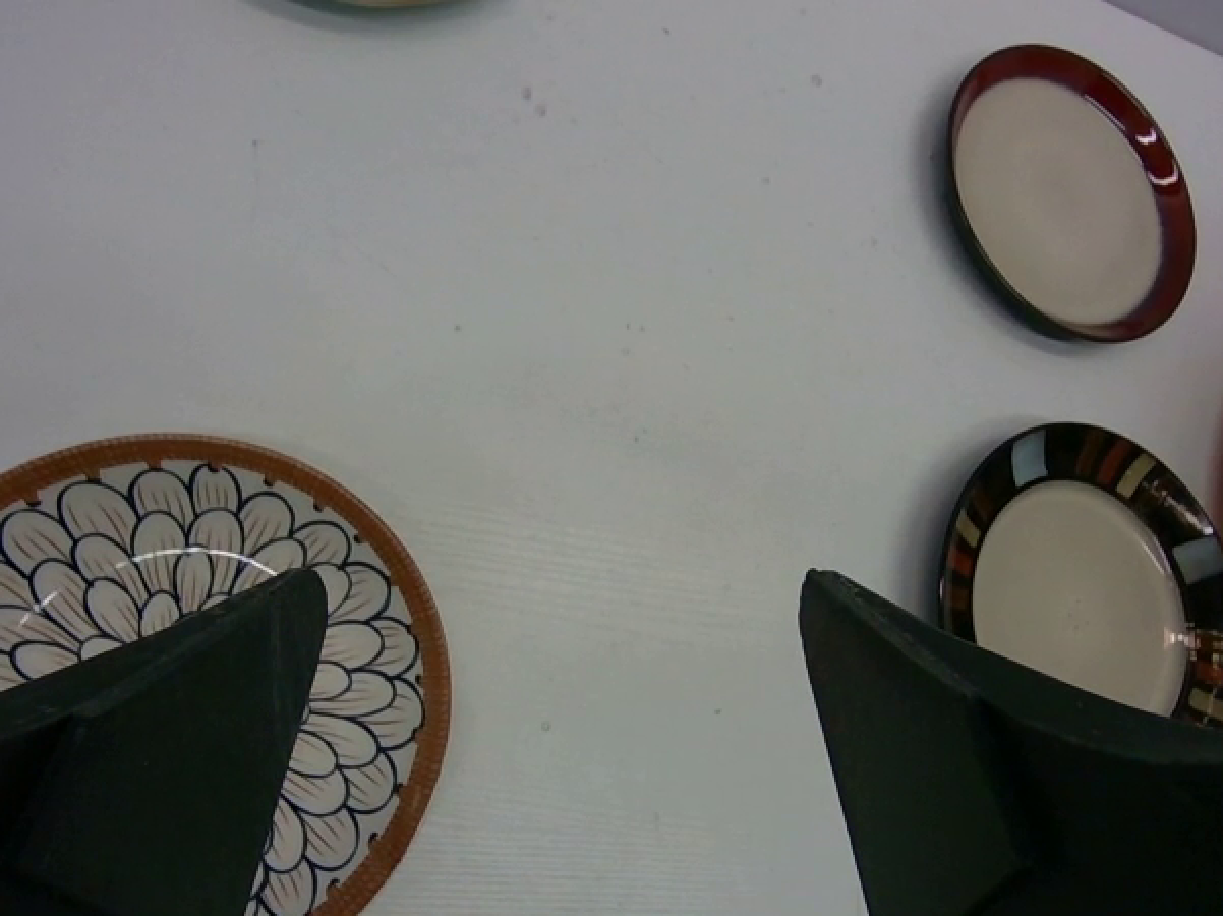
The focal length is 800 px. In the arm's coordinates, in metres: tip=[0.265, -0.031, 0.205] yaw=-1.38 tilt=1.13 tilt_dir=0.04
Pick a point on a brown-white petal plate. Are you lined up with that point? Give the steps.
Brown-white petal plate: pixel (157, 591)
Where the gripper would land if lowered vertically: (437, 636)
Gap right in the image ≈ -0.104 m
Gap up in the image ≈ 0.015 m
Image right, in the arm's axes = (cos(yaw), sin(yaw)) = (cos(-1.38), sin(-1.38)) = (0.190, -0.982)
Image up, in the arm's axes = (-sin(yaw), cos(yaw)) = (0.982, 0.190)
Move = gap right × image right + gap up × image up = -0.104 × (0.190, -0.982) + 0.015 × (0.982, 0.190) = (-0.005, 0.105) m
New position = tip + move = (0.265, -0.031) + (-0.005, 0.105) = (0.260, 0.074) m
Distance to move = √((-0.005)² + 0.105²) = 0.105 m
Lined up (within 0.02 m)? 0.105 ≥ 0.02, so no
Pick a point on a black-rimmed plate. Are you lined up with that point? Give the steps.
Black-rimmed plate: pixel (1083, 581)
Where the gripper would land if lowered vertically: (437, 636)
Gap right in the image ≈ 0.366 m
Gap up in the image ≈ 0.037 m
Image right, in the arm's axes = (cos(yaw), sin(yaw)) = (cos(-1.38), sin(-1.38)) = (0.190, -0.982)
Image up, in the arm's axes = (-sin(yaw), cos(yaw)) = (0.982, 0.190)
Move = gap right × image right + gap up × image up = 0.366 × (0.190, -0.982) + 0.037 × (0.982, 0.190) = (0.106, -0.352) m
New position = tip + move = (0.265, -0.031) + (0.106, -0.352) = (0.371, -0.383) m
Distance to move = √(0.106² + (-0.352)²) = 0.368 m
Lined up (within 0.02 m)? 0.368 ≥ 0.02, so no
